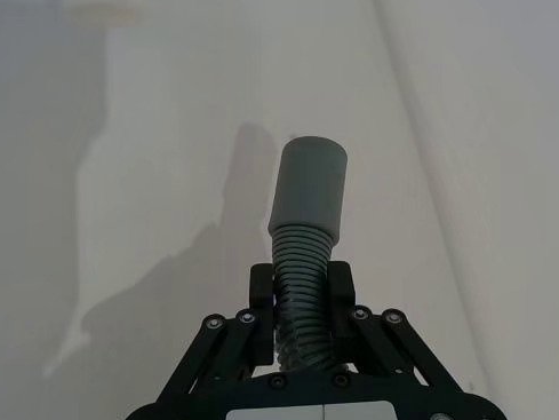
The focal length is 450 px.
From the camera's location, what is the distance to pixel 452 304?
0.987ft

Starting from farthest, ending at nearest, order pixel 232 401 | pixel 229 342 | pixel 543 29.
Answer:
pixel 543 29 > pixel 229 342 > pixel 232 401

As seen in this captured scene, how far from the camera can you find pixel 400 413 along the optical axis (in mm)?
104

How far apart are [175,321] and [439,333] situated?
186 millimetres

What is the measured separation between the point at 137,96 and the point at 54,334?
0.305 feet

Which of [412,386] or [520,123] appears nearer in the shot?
[412,386]

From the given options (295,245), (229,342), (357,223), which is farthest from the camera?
(357,223)

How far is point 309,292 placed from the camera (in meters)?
0.16

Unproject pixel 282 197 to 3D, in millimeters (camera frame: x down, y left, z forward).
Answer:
(-5, -1, 177)

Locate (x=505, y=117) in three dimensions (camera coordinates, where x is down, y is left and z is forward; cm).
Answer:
(-7.0, -17.2, 34.1)

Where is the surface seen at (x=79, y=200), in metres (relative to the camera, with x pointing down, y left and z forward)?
(-0.003, 0.072, 0.161)

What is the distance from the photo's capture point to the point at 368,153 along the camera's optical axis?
0.866 ft

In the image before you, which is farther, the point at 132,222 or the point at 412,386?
the point at 132,222

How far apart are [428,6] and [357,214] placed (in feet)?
0.60

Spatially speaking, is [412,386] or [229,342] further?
[229,342]

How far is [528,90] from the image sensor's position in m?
0.33

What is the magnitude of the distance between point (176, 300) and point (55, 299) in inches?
1.78

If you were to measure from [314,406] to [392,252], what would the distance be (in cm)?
17.2

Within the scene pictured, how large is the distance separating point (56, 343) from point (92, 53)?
0.10m

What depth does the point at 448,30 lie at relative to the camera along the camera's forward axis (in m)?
0.35

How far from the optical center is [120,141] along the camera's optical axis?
0.17 meters

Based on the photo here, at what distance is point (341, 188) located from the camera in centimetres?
18.2

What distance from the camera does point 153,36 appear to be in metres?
0.19
